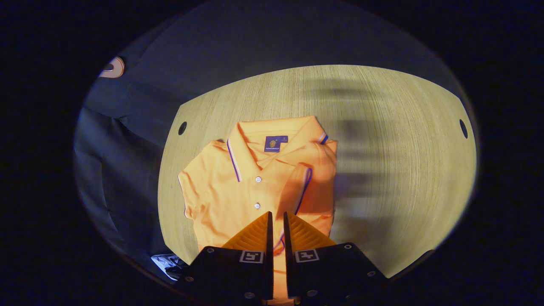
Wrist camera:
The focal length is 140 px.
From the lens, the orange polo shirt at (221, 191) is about 24 centimetres away.
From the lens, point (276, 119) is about 23 centimetres away.
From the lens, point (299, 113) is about 22 centimetres away.
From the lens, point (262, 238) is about 9 centimetres away.
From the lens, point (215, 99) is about 34 centimetres away.
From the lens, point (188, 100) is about 41 centimetres away.
